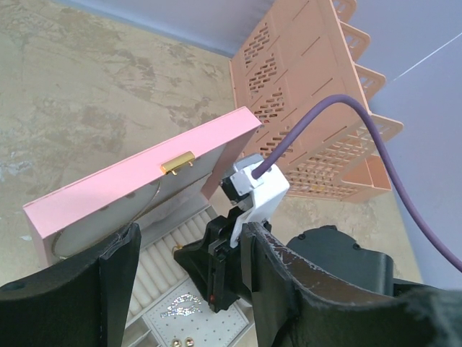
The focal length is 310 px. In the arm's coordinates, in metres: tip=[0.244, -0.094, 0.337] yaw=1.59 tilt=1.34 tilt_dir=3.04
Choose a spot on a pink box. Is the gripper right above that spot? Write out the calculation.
Pink box: at (124, 184)
Spot straight below the gripper: (96, 298)
Offset right in the picture ≈ -0.023 m, ignoring height (the point only appears right of the landing spot because of the viewpoint)
Offset up in the picture ≈ 0.055 m
Picture right, in the arm's axes = (cos(yaw), sin(yaw)) = (cos(1.59), sin(1.59)) = (-0.019, 1.000)
Picture up, in the arm's axes = (-sin(yaw), cos(yaw)) = (-1.000, -0.019)
Move = offset right × picture right + offset up × picture up = -0.023 × (-0.019, 1.000) + 0.055 × (-1.000, -0.019) = (-0.055, -0.024) m
Goal = tip + move = (0.244, -0.094) + (-0.055, -0.024) = (0.189, -0.118) m
Length of the move = √((-0.055)² + (-0.024)²) = 0.060 m
Lined up (within 0.02 m)? 0.060 ≥ 0.02, so no
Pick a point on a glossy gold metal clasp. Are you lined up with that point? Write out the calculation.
Glossy gold metal clasp: at (171, 166)
Spot straight below the gripper: (96, 298)
Offset right in the picture ≈ 0.011 m
Offset up in the picture ≈ 0.076 m
Picture right, in the arm's axes = (cos(yaw), sin(yaw)) = (cos(1.59), sin(1.59)) = (-0.019, 1.000)
Picture up, in the arm's axes = (-sin(yaw), cos(yaw)) = (-1.000, -0.019)
Move = offset right × picture right + offset up × picture up = 0.011 × (-0.019, 1.000) + 0.076 × (-1.000, -0.019) = (-0.076, 0.010) m
Goal = tip + move = (0.244, -0.094) + (-0.076, 0.010) = (0.168, -0.084) m
Length of the move = √((-0.076)² + 0.010²) = 0.077 m
Lined up (within 0.02 m)? 0.077 ≥ 0.02, so no
